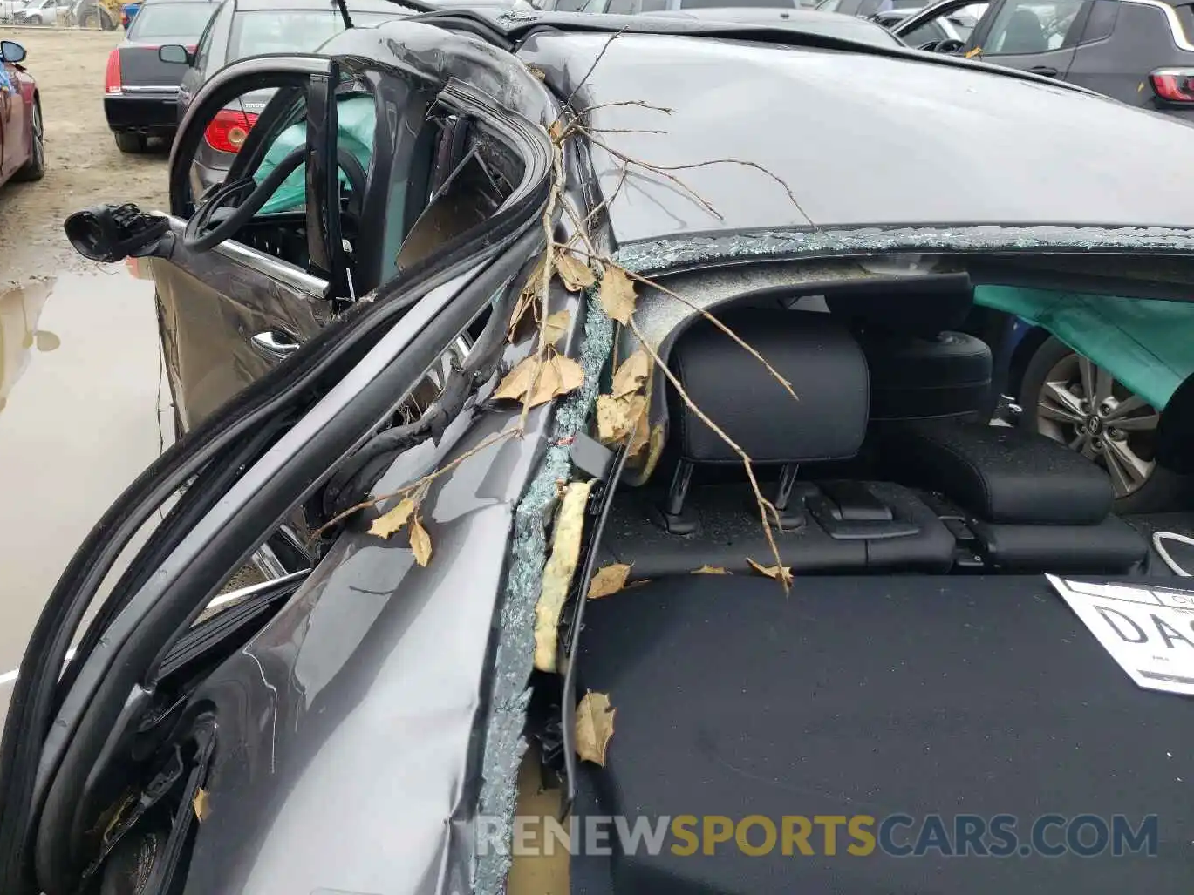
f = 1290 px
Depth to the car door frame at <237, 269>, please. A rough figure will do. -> ~3.6 meters
